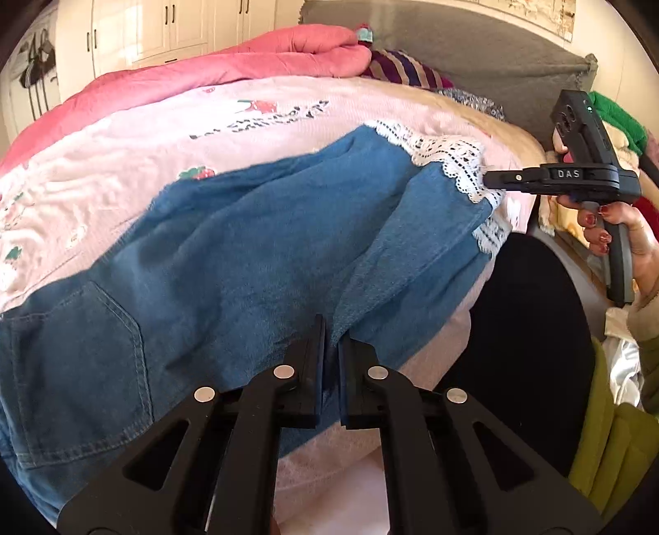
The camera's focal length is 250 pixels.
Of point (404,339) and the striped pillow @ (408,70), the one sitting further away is the striped pillow @ (408,70).
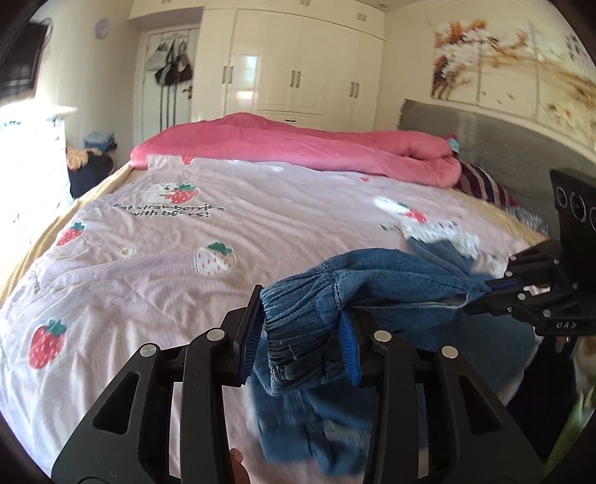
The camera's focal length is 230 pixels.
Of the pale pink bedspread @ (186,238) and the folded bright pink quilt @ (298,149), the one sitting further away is the folded bright pink quilt.
